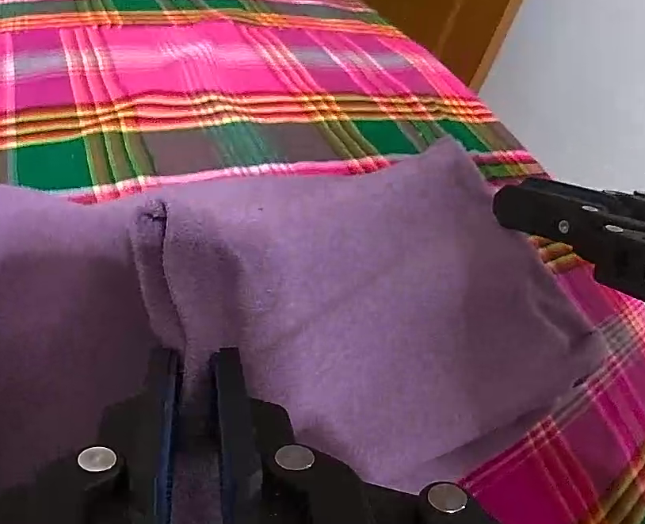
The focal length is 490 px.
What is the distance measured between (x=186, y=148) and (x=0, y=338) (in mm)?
140

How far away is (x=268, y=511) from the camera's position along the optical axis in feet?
0.233

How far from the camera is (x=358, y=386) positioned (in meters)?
0.150

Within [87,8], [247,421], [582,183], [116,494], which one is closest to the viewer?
[116,494]

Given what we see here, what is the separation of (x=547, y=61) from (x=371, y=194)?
914mm

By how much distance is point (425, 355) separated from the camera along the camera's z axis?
16.7 centimetres

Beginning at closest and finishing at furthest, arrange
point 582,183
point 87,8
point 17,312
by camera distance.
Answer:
point 17,312 < point 87,8 < point 582,183

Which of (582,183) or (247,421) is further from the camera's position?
(582,183)

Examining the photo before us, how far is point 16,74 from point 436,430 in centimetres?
28.0

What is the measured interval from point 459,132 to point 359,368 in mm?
248

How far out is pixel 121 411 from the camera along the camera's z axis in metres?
0.089

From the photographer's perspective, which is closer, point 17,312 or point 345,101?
point 17,312

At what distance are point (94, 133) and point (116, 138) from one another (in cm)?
1.2

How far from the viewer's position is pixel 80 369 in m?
0.124

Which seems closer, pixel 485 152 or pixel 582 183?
pixel 485 152

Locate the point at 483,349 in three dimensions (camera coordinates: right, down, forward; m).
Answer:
(0.063, 0.033, 0.178)

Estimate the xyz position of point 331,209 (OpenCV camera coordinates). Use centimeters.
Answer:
(0.4, -2.0, 18.8)

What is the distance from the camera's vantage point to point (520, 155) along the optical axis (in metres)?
0.363

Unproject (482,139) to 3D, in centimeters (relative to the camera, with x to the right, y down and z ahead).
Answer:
(12.6, -8.9, 35.3)

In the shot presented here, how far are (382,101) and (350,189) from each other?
0.523 ft

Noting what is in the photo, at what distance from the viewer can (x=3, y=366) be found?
0.115 m

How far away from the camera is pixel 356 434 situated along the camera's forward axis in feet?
0.463

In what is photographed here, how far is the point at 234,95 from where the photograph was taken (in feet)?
0.905
